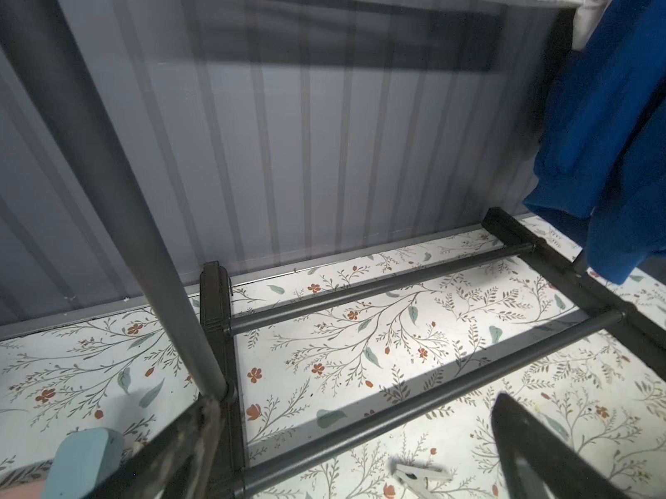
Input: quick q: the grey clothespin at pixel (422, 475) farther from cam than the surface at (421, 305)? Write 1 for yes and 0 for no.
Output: 0
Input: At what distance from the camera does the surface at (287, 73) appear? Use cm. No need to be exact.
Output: 34 centimetres.
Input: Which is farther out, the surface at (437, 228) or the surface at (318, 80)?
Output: The farther one is the surface at (437, 228).
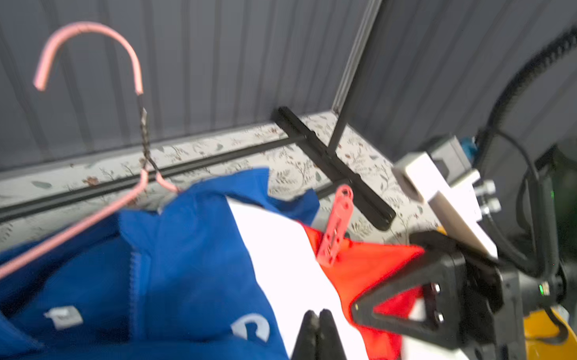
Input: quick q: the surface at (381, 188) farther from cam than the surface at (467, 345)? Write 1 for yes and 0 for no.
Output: 1
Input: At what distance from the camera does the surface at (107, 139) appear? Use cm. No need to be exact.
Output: 52 centimetres.
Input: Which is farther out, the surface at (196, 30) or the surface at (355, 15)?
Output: The farther one is the surface at (355, 15).
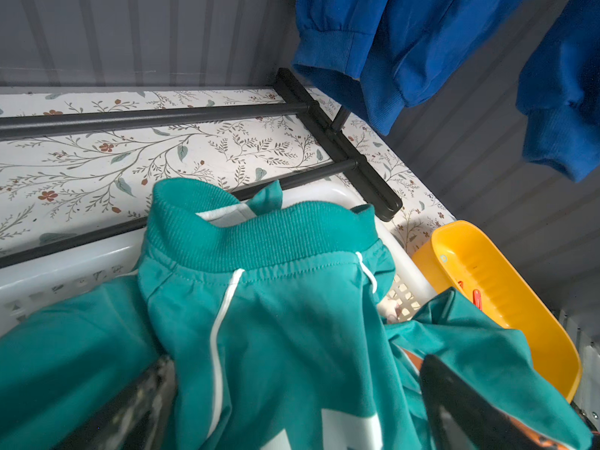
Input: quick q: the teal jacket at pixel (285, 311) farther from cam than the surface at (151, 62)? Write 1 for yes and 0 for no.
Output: 0
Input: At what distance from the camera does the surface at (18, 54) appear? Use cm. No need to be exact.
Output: 32 centimetres.
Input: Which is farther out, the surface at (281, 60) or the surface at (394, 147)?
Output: The farther one is the surface at (394, 147).
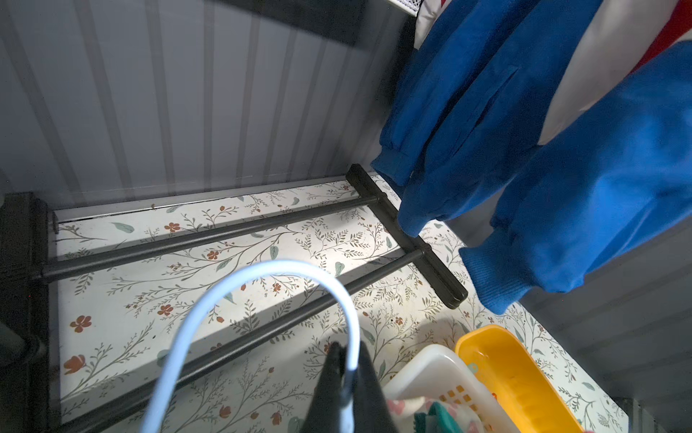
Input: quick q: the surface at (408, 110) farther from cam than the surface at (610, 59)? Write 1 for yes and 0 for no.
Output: 1
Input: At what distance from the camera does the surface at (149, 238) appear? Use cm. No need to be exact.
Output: 35 centimetres.
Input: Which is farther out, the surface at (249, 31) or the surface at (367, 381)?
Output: The farther one is the surface at (249, 31).
